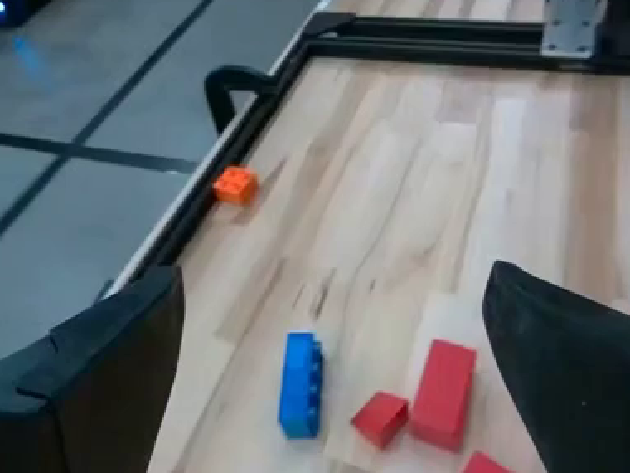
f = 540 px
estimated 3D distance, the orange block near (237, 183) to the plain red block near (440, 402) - 0.284m
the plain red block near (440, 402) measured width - 0.030m
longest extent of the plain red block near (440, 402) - 0.065m
